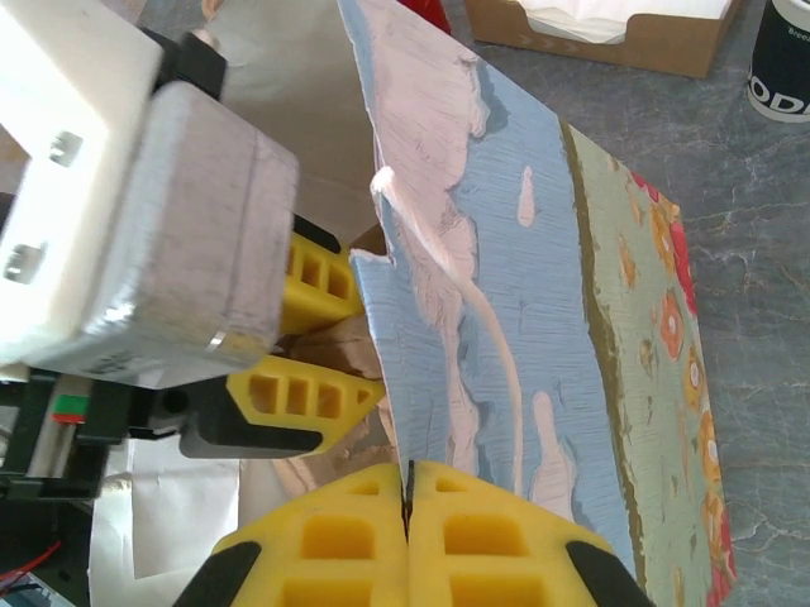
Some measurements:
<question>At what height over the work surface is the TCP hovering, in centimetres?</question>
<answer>27.9 centimeters</answer>
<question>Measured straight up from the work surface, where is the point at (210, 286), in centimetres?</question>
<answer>32.1 centimeters</answer>
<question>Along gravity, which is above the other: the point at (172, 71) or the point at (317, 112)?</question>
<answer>the point at (172, 71)</answer>
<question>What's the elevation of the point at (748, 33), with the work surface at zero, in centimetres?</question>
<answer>0.0 centimeters</answer>
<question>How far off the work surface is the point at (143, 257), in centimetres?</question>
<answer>32.9 centimeters</answer>
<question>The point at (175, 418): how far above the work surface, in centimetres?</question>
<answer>27.3 centimeters</answer>
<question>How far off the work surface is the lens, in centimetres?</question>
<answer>37.3 centimeters</answer>
